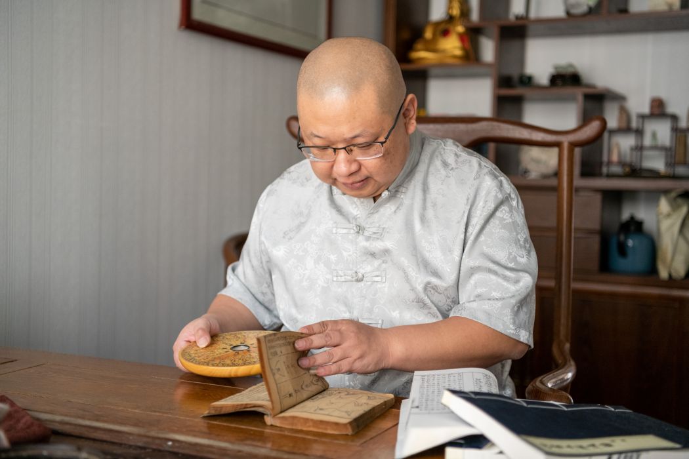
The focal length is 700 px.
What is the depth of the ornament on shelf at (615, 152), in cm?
313.1
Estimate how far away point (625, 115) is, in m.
3.15
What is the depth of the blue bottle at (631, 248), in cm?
293.2
